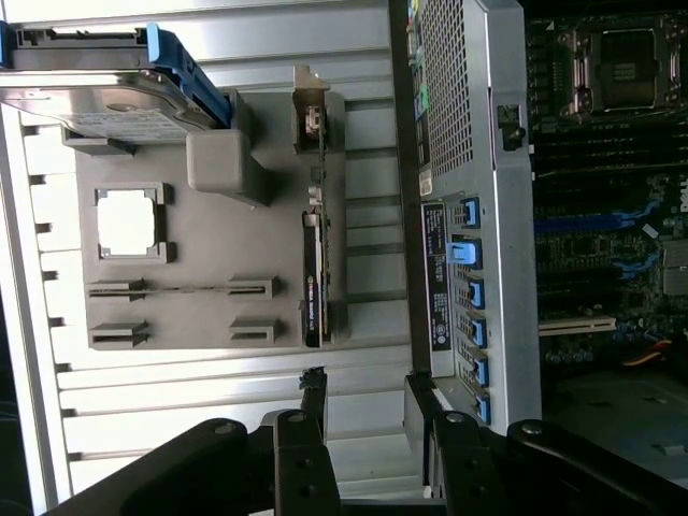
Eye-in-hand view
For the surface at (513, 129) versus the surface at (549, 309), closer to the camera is the surface at (513, 129).
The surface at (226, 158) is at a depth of 0.205 m.
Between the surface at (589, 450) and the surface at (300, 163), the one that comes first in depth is the surface at (589, 450).
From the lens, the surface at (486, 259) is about 0.203 m away.
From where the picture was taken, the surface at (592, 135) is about 0.329 m away.
